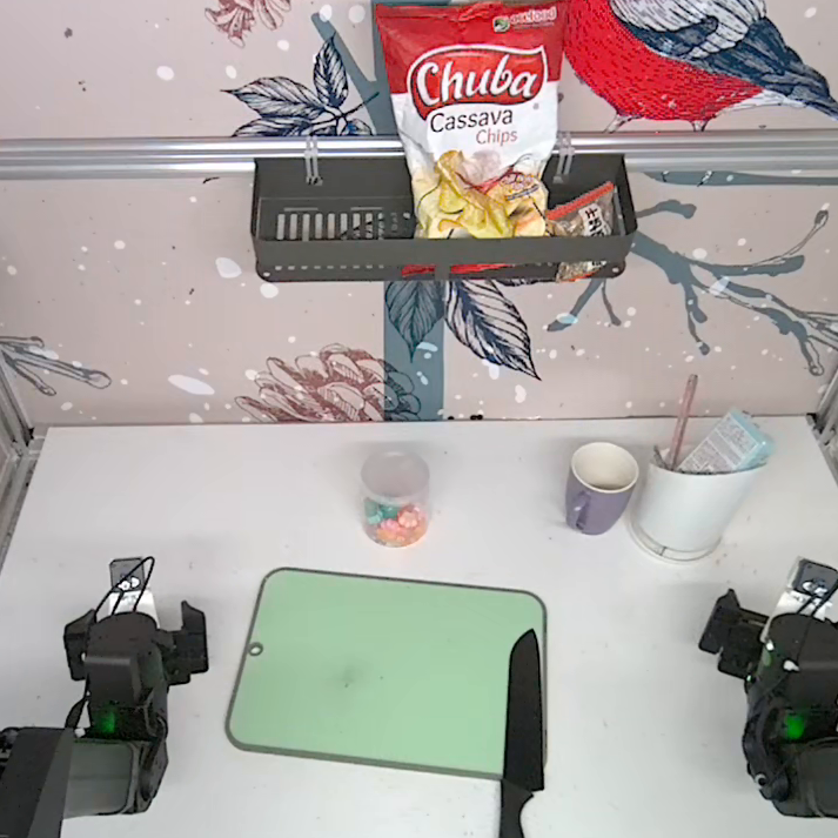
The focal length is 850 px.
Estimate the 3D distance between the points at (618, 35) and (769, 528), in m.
0.619
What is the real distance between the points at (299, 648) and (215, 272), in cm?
49.0
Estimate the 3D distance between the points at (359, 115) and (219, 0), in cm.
18.3
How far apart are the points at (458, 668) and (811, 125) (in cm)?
72.9
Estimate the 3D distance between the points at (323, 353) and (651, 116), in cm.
50.6
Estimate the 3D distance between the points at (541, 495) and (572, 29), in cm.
55.0
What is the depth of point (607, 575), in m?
1.074
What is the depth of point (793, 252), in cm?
109.8
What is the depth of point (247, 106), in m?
0.938
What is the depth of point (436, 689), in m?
0.960
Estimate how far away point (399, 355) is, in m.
1.199
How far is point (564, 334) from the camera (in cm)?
118.5
